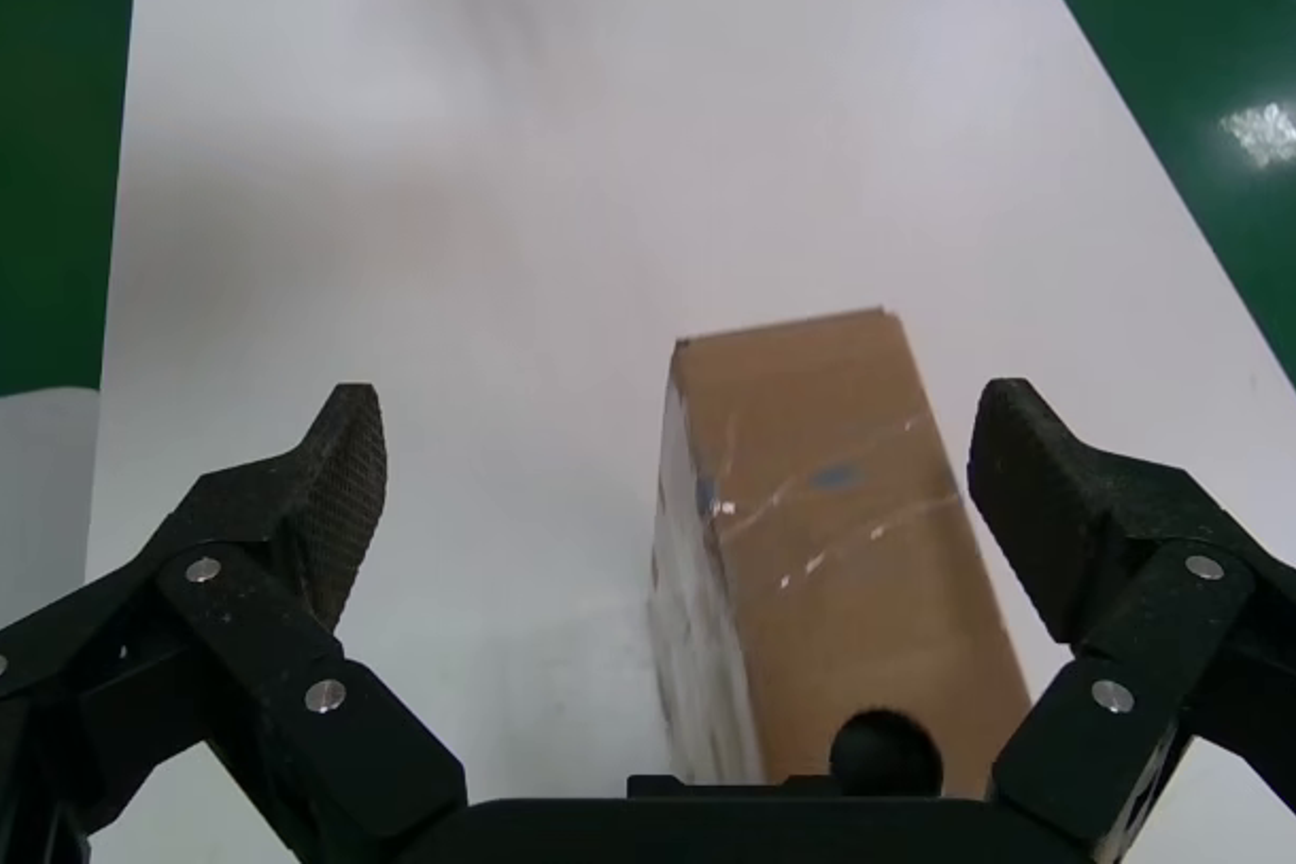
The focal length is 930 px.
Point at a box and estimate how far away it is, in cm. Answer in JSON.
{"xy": [821, 593], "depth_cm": 16.7}
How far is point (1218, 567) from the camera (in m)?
0.100
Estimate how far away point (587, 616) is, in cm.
39.0
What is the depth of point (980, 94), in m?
0.497
